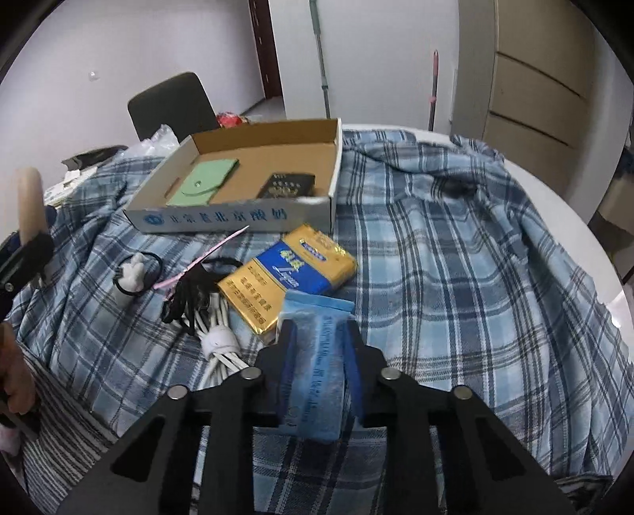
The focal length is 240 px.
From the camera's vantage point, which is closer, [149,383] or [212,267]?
[149,383]

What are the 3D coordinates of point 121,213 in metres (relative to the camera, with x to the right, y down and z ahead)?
(-0.294, -0.078, 0.277)

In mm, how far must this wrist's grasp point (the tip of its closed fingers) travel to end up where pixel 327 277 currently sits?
45

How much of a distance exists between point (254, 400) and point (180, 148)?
0.368 m

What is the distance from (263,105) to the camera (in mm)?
3059

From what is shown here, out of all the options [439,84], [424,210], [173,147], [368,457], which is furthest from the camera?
[439,84]

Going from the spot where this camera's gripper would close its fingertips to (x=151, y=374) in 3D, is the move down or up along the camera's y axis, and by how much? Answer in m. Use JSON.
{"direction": "down", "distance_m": 0.046}

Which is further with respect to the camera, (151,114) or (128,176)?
(151,114)

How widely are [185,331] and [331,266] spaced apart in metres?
0.119

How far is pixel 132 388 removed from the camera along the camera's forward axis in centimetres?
13.0

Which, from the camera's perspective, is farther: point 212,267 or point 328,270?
point 212,267

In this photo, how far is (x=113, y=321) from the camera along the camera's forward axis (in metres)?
0.170

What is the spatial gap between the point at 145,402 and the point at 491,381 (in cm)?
24.4

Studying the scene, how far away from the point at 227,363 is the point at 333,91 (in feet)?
4.485

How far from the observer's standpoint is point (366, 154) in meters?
0.292

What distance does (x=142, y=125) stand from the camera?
73.1 centimetres

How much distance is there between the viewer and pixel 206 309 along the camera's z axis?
0.161m

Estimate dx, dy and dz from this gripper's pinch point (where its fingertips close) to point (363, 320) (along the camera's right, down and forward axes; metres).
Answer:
(0.031, 0.001, 0.031)

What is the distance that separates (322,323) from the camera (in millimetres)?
123

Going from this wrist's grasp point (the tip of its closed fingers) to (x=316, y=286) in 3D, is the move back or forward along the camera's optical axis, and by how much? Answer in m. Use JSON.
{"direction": "forward", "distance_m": 0.030}

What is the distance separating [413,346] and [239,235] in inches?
6.94

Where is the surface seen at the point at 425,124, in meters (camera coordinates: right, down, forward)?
(0.608, -0.777, 1.088)

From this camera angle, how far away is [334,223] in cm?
22.1

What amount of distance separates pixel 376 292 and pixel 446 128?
139.5cm

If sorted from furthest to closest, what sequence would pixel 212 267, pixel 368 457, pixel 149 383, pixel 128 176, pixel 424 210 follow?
1. pixel 128 176
2. pixel 424 210
3. pixel 212 267
4. pixel 149 383
5. pixel 368 457

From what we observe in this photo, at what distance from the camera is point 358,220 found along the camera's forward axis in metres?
0.221

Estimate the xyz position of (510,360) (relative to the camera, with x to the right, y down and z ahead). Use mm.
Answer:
(139, 68, 121)
